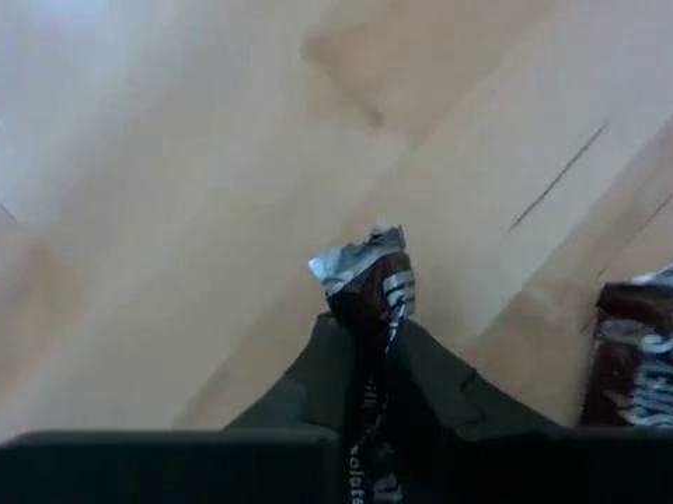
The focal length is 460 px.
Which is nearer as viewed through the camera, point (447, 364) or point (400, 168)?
point (447, 364)

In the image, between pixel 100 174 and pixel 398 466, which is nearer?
pixel 398 466

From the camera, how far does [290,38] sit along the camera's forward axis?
12.5cm

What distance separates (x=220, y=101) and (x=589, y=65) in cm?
9.7

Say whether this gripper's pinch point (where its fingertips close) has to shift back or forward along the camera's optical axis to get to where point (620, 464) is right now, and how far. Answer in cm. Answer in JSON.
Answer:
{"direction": "back", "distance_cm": 7.4}

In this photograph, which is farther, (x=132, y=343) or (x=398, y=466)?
(x=132, y=343)

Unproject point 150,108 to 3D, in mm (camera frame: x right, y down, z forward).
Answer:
(-53, -41, 127)

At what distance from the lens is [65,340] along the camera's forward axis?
12.6cm

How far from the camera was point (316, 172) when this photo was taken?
12.2cm

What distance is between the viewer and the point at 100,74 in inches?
5.10

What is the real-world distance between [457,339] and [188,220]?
0.257 ft

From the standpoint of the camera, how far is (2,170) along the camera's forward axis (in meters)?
0.131

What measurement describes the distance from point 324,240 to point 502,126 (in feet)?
0.178

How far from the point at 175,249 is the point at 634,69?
5.03 inches

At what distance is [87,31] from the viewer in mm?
131

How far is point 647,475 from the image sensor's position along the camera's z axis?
36 millimetres

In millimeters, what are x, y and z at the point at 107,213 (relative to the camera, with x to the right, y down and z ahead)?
(-65, -11, 127)

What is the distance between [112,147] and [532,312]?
122 mm

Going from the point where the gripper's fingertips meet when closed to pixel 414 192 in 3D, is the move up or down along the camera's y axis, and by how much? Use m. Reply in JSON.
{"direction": "up", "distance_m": 0.036}

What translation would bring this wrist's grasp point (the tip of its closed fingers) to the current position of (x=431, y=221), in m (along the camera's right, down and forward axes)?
(0.017, -0.028, 0.008)

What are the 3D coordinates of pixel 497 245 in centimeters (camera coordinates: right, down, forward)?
(4.0, -0.2, 11.6)

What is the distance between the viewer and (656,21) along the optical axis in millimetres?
116

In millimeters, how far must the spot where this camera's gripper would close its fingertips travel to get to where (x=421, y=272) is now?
22

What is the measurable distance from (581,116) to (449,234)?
44mm

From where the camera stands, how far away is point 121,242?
126mm
